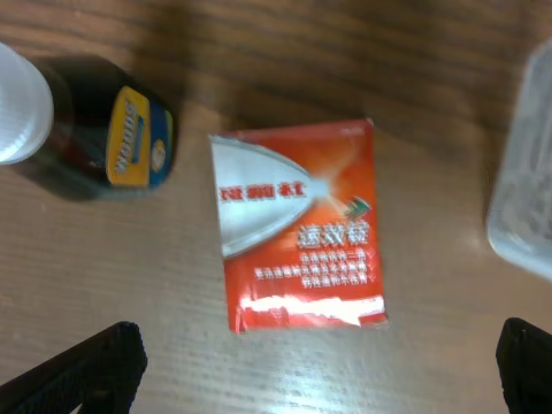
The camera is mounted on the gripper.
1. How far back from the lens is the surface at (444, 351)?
around 0.189 m
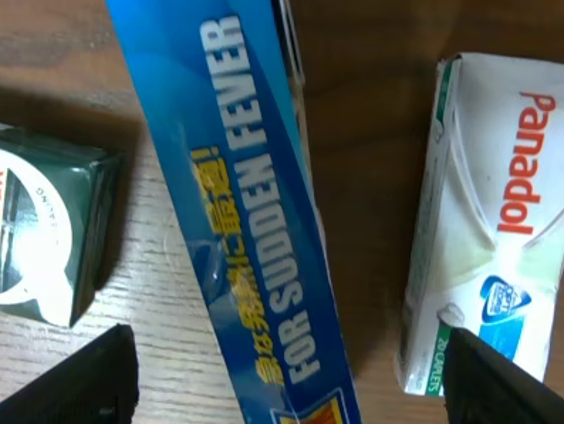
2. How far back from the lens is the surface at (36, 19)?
around 0.160 m
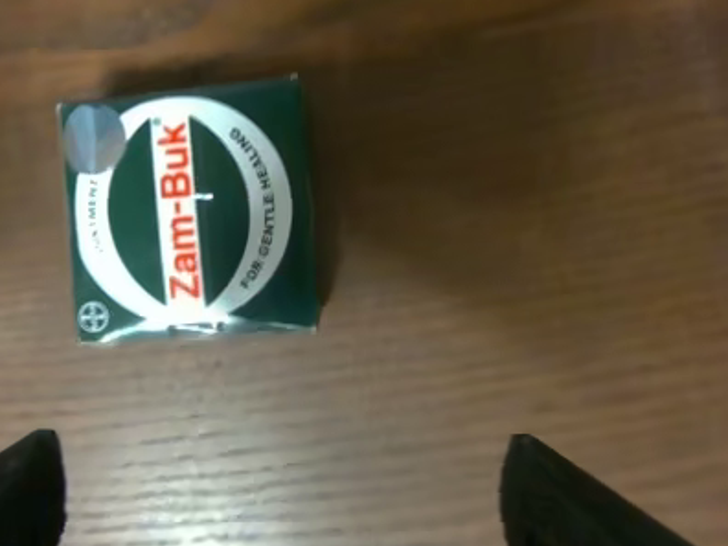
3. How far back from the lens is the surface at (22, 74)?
around 0.164 m
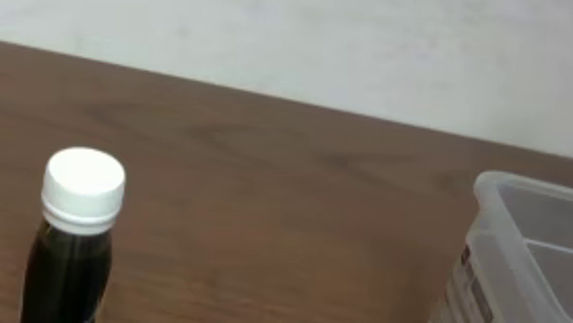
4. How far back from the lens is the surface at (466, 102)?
around 0.645 m
